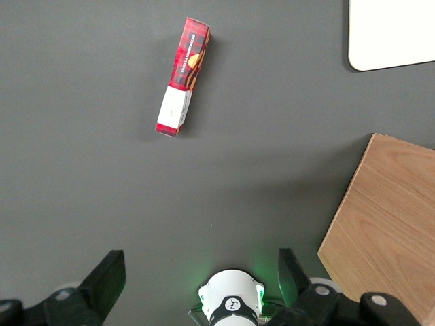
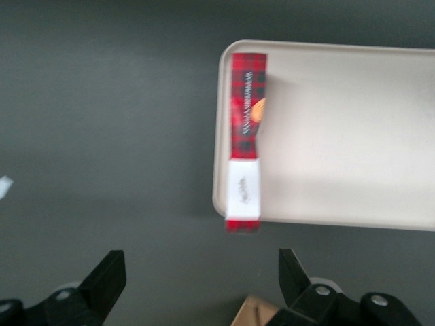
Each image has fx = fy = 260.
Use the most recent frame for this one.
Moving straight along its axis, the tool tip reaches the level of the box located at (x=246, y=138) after 15.9 centimetres.
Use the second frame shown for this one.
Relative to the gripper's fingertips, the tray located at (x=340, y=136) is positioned 19.9 centimetres right, 5.8 centimetres up and 25.1 centimetres forward.
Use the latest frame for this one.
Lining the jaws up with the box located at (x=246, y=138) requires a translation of 4.5 centimetres right and 5.9 centimetres up.
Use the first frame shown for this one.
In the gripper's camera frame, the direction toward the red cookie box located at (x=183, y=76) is up.
